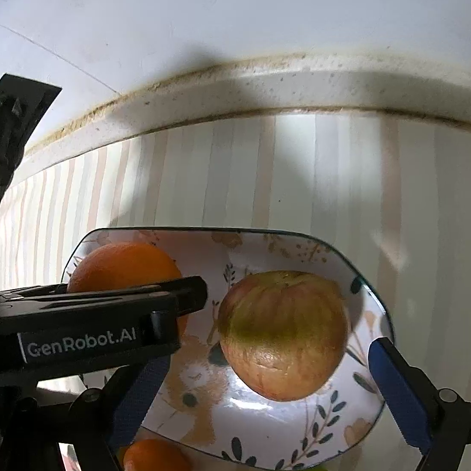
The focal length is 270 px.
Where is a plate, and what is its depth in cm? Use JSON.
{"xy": [300, 442], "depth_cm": 14.4}
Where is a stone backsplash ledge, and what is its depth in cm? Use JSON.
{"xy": [291, 86], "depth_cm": 13.6}
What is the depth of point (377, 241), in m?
0.15
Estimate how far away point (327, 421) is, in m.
0.14
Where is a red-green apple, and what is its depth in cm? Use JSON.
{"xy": [282, 335], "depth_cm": 9.6}
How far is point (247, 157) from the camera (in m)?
0.17
